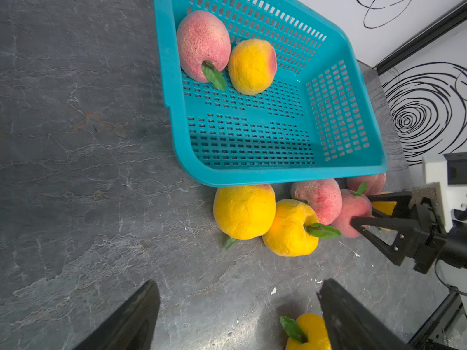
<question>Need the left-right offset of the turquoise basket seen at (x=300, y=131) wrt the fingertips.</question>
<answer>Right by 0.123 m.</answer>
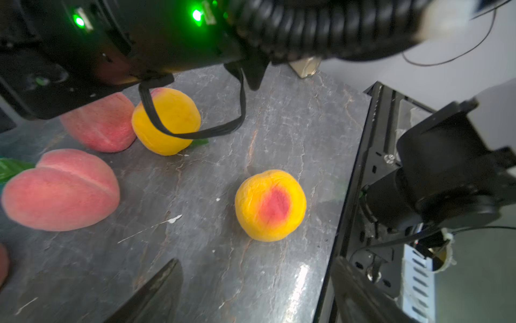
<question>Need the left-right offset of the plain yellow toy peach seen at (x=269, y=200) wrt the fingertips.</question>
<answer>Right by 0.013 m.</answer>
